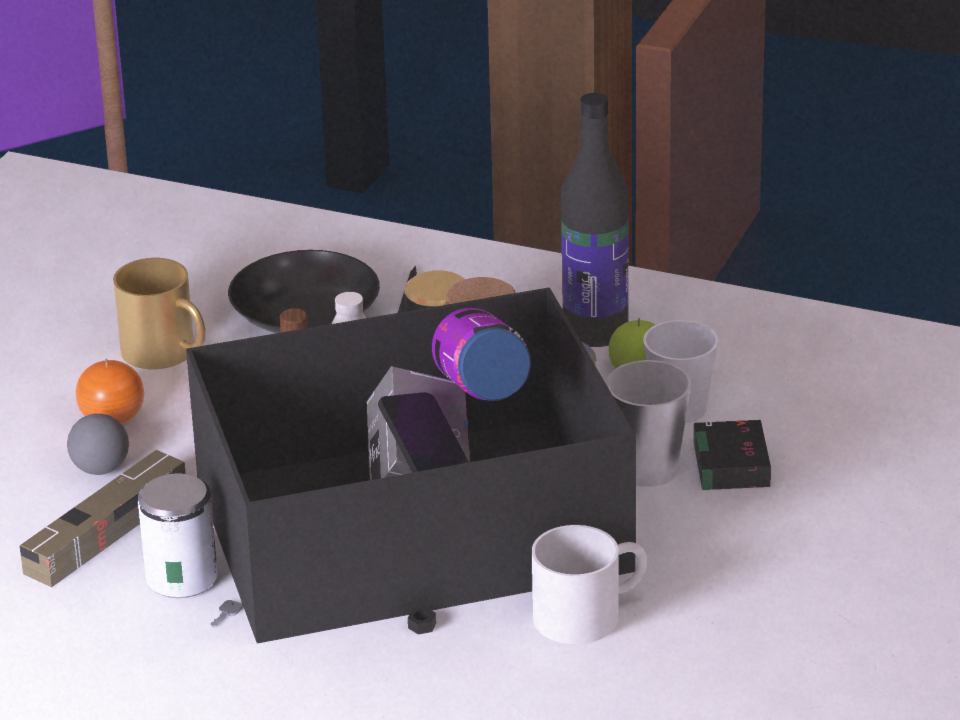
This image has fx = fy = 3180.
How far back from the lens is point (310, 464)?
A) 1.58 metres
B) 3.46 metres
=> B
Depth estimate for the cup near (653, 415), please.
A) 3.35 metres
B) 0.65 metres
C) 1.13 metres
D) 1.94 metres
=> A
From where this photo was taken, how far away is the bottle near (595, 232)?
A) 3.57 metres
B) 1.71 metres
=> A
Is the bowl near (300, 286) farther from the camera than the nut near (421, 620), or is it the other way around?
A) the bowl
B) the nut
=> A
How far from the camera would you say point (638, 3) is?
A) 6.25 metres
B) 18.45 metres
C) 10.73 metres
D) 3.63 metres
=> A
Point (553, 457) to the bowl near (300, 286), how far?
A) 1.08 metres
B) 0.68 metres
C) 0.27 metres
D) 0.43 metres
=> B
